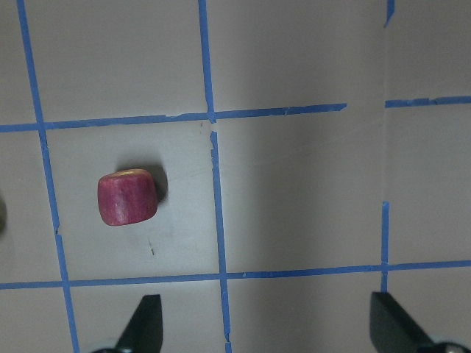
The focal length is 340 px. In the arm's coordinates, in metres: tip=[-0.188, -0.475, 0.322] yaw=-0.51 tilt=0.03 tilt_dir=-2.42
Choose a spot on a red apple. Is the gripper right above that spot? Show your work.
Red apple: at (128, 201)
Spot straight below the gripper: (250, 185)
Error right in the picture ≈ -0.152 m
Error up in the picture ≈ -0.007 m
Picture right, in the arm's axes = (cos(yaw), sin(yaw)) = (cos(-0.51), sin(-0.51)) = (0.873, -0.488)
Picture up, in the arm's axes = (-sin(yaw), cos(yaw)) = (0.488, 0.873)
Move = error right · picture right + error up · picture up = -0.152 · (0.873, -0.488) + (-0.007) · (0.488, 0.873) = (-0.136, 0.068) m
New position = tip + move = (-0.188, -0.475) + (-0.136, 0.068) = (-0.324, -0.407) m
Distance to move = √((-0.136)² + 0.068²) = 0.152 m
Lined up (within 0.02 m)? 0.152 ≥ 0.02, so no
